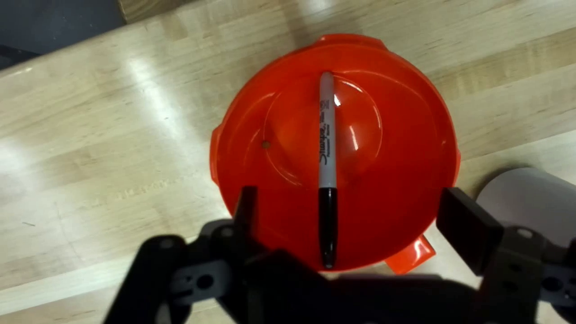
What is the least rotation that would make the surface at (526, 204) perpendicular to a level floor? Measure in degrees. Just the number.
1
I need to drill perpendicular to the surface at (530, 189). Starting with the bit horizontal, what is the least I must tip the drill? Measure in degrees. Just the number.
1
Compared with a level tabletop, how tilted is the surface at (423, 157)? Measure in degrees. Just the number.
73
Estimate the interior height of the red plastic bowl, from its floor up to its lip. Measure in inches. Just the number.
3
